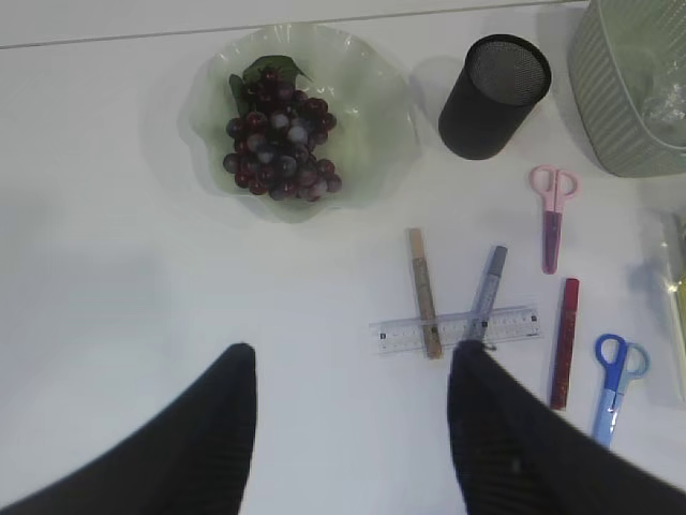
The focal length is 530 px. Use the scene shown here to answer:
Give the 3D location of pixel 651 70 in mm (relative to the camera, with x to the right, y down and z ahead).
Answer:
(367, -203, 635)

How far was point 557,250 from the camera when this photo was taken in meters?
0.548

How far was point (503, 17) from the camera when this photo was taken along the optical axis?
2.129 feet

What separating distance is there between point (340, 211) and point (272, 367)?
16.8 cm

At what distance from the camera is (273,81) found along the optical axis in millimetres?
514

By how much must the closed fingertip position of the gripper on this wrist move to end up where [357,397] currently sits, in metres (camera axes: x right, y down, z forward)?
(0.010, 0.111, 0.359)

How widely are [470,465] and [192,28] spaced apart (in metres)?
0.604

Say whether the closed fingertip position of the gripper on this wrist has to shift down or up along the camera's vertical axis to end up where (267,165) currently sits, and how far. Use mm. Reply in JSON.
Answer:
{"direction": "up", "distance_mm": 97}

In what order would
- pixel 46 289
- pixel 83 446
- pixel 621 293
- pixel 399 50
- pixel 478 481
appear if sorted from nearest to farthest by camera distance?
pixel 478 481 < pixel 83 446 < pixel 46 289 < pixel 621 293 < pixel 399 50

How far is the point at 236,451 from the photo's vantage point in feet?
0.334

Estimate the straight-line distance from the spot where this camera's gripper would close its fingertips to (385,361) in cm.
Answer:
38.3

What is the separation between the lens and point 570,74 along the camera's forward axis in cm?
62.4

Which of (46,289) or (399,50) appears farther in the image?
(399,50)

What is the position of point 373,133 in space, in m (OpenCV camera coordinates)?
(0.032, -0.114, 0.564)

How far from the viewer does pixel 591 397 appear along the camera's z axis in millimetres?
500

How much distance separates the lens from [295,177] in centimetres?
46.4

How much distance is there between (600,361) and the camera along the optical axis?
51.2 centimetres

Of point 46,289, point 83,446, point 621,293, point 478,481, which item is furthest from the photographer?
point 621,293

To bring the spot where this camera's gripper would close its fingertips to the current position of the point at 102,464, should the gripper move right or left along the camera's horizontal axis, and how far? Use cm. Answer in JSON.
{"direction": "left", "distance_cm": 3.5}

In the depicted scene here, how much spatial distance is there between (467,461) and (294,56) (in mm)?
521

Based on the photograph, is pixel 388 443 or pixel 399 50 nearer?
pixel 388 443

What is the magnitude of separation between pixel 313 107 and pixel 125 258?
9.11 inches

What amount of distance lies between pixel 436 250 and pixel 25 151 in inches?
16.72

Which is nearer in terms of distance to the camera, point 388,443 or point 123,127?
point 388,443

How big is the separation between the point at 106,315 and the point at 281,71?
0.287 m

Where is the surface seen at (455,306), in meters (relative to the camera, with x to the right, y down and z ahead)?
(0.109, 0.065, 0.518)

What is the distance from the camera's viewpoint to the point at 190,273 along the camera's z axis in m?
0.505
